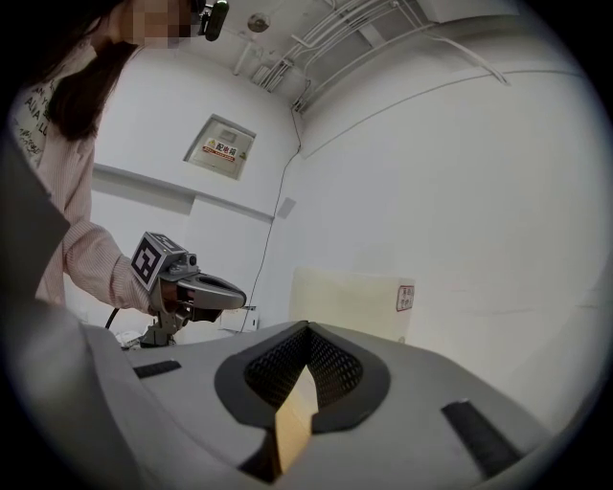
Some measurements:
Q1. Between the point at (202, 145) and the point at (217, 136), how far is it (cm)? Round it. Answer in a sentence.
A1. The point at (217, 136) and the point at (202, 145) are 18cm apart.

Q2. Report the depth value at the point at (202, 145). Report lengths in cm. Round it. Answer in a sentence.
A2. In this image, the depth of the point at (202, 145) is roughly 90cm.

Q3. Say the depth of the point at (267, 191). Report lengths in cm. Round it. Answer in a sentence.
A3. The distance from the camera to the point at (267, 191) comes out to 122cm.

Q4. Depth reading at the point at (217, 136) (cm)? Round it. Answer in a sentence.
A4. The camera is separated from the point at (217, 136) by 97cm.

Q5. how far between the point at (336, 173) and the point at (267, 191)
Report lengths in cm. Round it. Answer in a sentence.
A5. The actual distance between the point at (336, 173) and the point at (267, 191) is close to 63cm.

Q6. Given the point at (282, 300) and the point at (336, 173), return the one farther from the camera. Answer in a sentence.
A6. Of the point at (282, 300) and the point at (336, 173), the one sitting further away is the point at (282, 300).

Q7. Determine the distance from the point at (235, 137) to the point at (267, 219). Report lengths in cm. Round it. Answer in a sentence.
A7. Taking depth into account, the point at (235, 137) and the point at (267, 219) are 85cm apart.

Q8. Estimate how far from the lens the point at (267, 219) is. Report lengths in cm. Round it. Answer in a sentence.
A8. The point at (267, 219) has a depth from the camera of 126cm.

